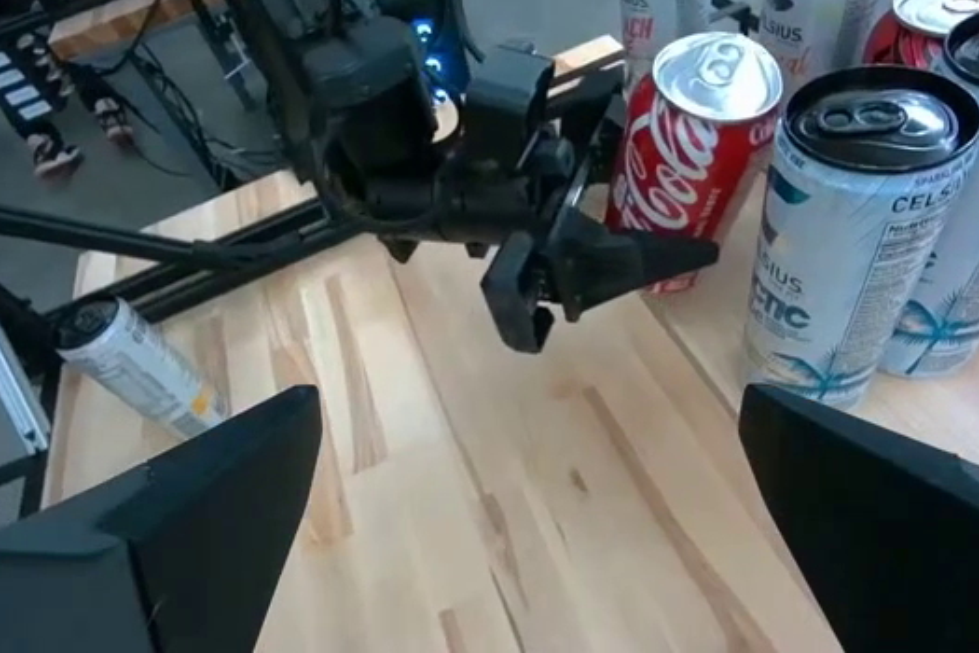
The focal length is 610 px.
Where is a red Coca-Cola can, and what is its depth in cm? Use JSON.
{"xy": [690, 159], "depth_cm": 24.7}
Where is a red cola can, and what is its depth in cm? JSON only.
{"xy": [927, 25], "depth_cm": 25.9}
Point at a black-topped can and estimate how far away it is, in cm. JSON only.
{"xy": [877, 131], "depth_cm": 18.3}
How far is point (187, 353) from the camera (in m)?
0.627
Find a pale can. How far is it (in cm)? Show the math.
Position in the image: (110, 344)
Opposite edges: (118, 396), (166, 342)
Size in the image = √((166 − 118)² + (396 − 342)²) = 72 px
True size ≈ 5.4 cm
Depth = focal length × true size ÷ size in the image = 610 × 5.4 ÷ 72 = 45.8 cm
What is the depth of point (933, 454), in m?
0.078
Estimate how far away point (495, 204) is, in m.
0.323
